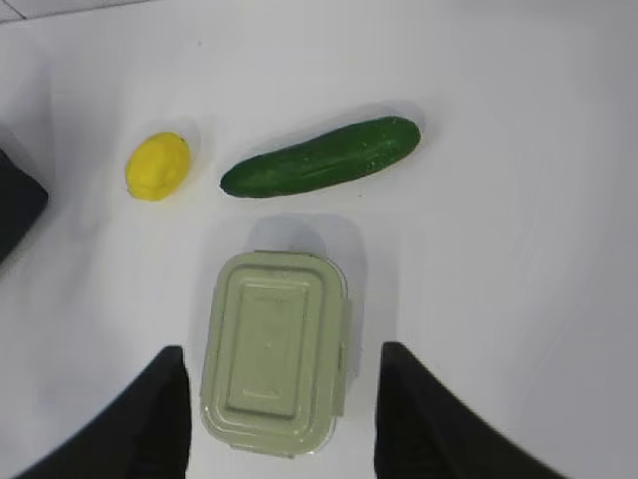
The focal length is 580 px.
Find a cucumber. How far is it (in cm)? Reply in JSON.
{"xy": [359, 150], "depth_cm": 47.9}
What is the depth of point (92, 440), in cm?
8.2
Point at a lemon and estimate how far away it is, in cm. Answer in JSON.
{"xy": [159, 164], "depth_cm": 52.8}
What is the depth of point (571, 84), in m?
0.47
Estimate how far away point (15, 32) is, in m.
0.63
